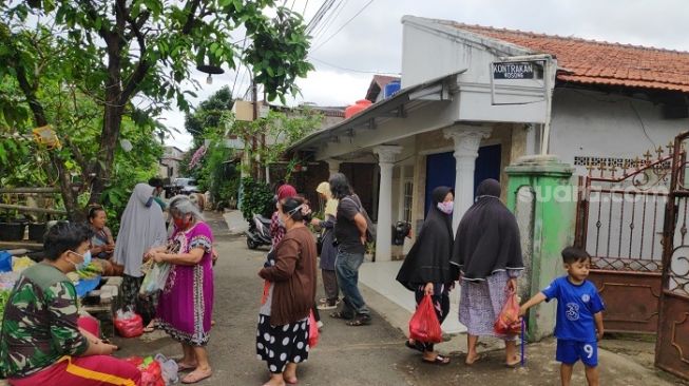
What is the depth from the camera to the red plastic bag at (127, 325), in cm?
502.7
